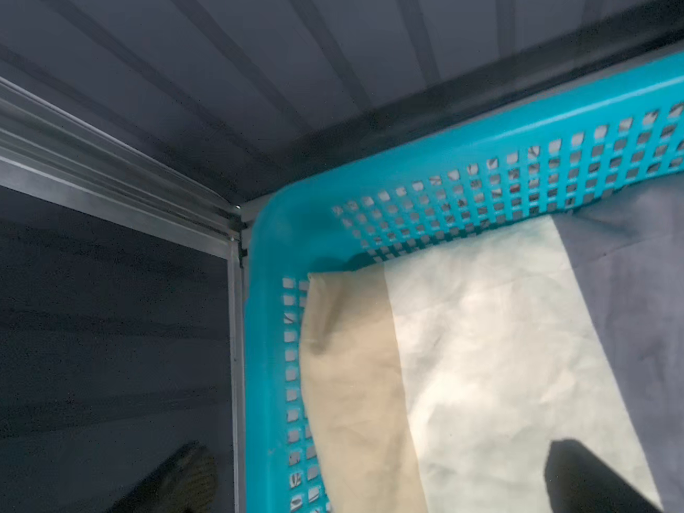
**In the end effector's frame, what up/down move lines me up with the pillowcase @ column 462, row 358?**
55 millimetres down

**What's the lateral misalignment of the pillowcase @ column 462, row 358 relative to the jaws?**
51 millimetres right

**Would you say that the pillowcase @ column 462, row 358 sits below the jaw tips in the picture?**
no

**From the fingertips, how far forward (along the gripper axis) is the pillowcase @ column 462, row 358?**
98 millimetres

